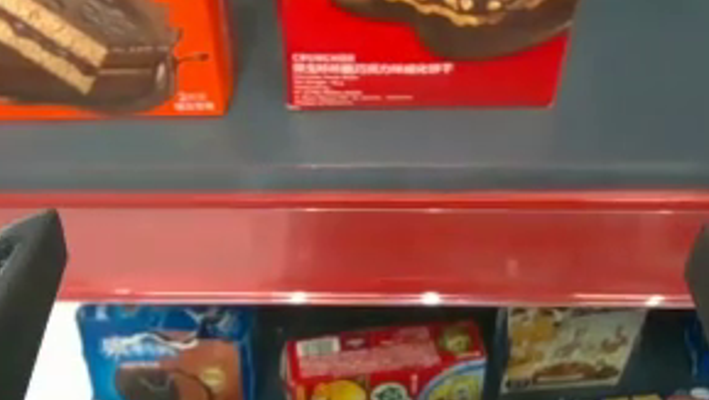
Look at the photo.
Prompt: What's the camera's distance to the spot at pixel x=261, y=77? Use inches. Round it. Reply in plain English.
Response: The camera is 12 inches from the spot at pixel x=261, y=77.

Prompt: Camera distance of the spot at pixel x=302, y=354? Use inches. Round it. Reply in plain English.
Response: Around 23 inches.

Prompt: camera to the spot at pixel x=518, y=28 distance pls
Use inches. Round it. Reply in plain English.
Response: Depth: 11 inches.

Prompt: What's the depth of the spot at pixel x=690, y=177 in this frame? Use inches. Round it. Reply in plain English.
Response: Looks like 11 inches.

